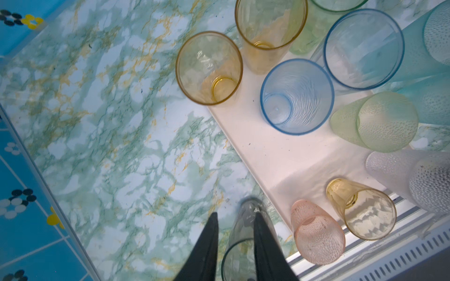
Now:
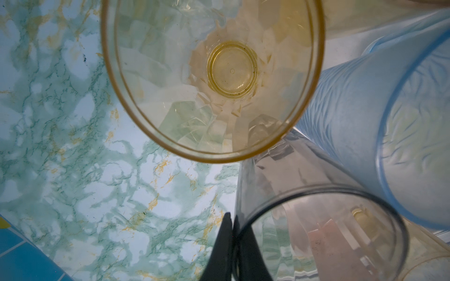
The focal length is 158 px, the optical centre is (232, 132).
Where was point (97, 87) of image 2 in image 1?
[145, 107]
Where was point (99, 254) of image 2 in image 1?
[124, 241]
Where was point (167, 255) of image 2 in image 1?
[178, 239]
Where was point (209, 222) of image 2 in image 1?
[212, 203]
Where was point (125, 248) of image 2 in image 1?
[146, 233]
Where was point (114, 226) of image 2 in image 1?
[140, 211]
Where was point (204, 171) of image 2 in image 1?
[209, 160]
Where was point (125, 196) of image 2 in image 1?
[152, 184]
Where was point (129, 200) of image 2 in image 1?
[154, 187]
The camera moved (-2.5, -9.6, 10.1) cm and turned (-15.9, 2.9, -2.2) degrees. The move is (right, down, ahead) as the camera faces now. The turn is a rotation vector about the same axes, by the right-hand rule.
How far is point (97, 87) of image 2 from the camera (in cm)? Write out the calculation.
Match in image 1: (145, 107)
Lens distortion: small
Corrected for the turn = (145, 107) rotated by (15.9, -2.9, 2.2) degrees = (127, 53)
Disparity in y = 53 - 87 = -34 px
Pixels from centre = 53 - 132 = -79 px
Depth = (focal length × move down - pixels from centre × move ahead) / disparity = (158 × (-9.6) - (-79) × 10.1) / (-34) = (-1516.8 - (-797.9)) / (-34) = -718.9 / (-34) = 21.1 cm
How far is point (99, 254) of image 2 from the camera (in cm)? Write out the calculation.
Match in image 1: (124, 241)
Lens distortion: small, but non-square pixels can throw off triangulation
Estimated depth ≈ 29.4 cm
